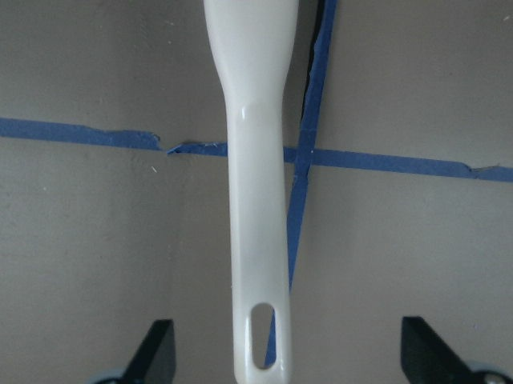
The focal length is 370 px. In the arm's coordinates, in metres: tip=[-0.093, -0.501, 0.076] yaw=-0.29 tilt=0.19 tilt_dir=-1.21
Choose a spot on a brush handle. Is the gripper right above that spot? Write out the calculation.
Brush handle: pixel (252, 32)
Going straight down, the gripper lands at: (286, 328)
Gap right in the image: about -0.011 m
Gap up in the image: about 0.121 m
Image right, in the arm's axes = (cos(yaw), sin(yaw)) = (cos(-0.29), sin(-0.29)) = (0.958, -0.286)
Image up, in the arm's axes = (-sin(yaw), cos(yaw)) = (0.286, 0.958)
Move = gap right * image right + gap up * image up = -0.011 * (0.958, -0.286) + 0.121 * (0.286, 0.958) = (0.024, 0.119) m
New position = tip + move = (-0.093, -0.501) + (0.024, 0.119) = (-0.069, -0.382) m
Length of the move = sqrt(0.024^2 + 0.119^2) = 0.121 m
Lined up (within 0.02 m)? 0.121 >= 0.02, so no
